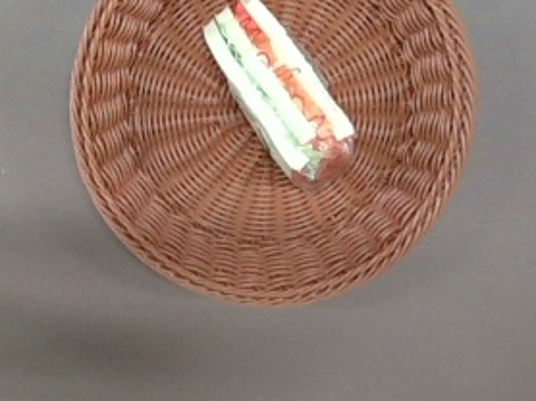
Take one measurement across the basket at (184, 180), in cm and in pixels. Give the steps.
True size ≈ 29.0 cm
Opposite edges: (72, 100), (473, 100)
Size in pixels = 473 - 72 = 401 px
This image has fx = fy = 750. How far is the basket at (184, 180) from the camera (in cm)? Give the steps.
Distance = focal length × true size / size in pixels = 750 × 29.0 / 401 = 54.2 cm
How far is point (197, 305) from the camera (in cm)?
63.9
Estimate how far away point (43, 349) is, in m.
0.653
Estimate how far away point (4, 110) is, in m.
0.603
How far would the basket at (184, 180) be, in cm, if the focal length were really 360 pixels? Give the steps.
Distance = focal length × true size / size in pixels = 360 × 29.0 / 401 = 26.0 cm
